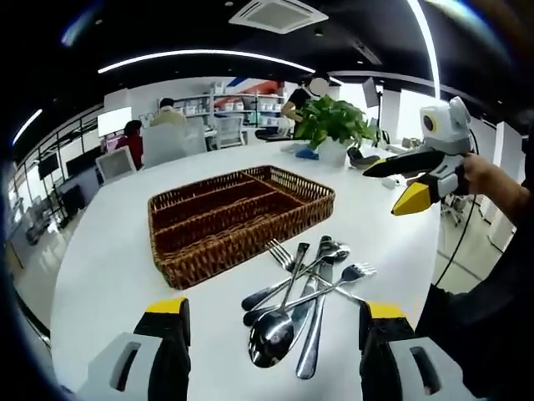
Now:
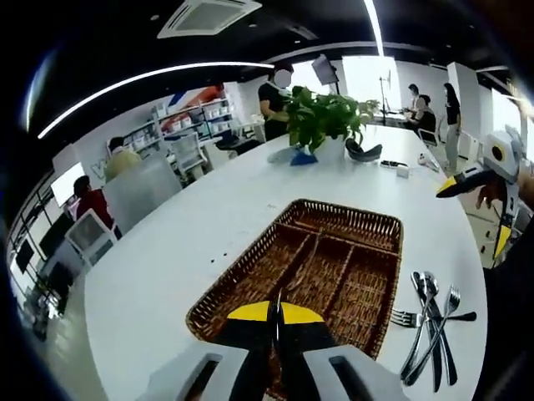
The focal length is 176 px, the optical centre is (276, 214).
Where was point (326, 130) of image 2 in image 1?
[328, 131]
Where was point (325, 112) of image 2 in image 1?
[329, 115]
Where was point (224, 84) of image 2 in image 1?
[285, 83]
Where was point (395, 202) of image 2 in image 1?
[359, 197]
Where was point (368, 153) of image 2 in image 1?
[363, 160]
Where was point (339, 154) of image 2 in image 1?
[339, 158]
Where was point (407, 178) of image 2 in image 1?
[390, 189]
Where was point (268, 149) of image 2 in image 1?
[289, 144]
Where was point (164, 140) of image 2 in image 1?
[213, 116]
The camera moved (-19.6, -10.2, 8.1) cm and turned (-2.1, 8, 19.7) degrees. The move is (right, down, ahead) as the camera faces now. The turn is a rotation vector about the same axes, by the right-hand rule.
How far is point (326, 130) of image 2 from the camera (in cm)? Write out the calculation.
Match in image 1: (328, 131)
Lens distortion: too large to triangulate
Estimated depth ≈ 57.8 cm
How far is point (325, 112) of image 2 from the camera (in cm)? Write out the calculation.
Match in image 1: (329, 115)
Lens distortion: too large to triangulate
Estimated depth ≈ 53.0 cm
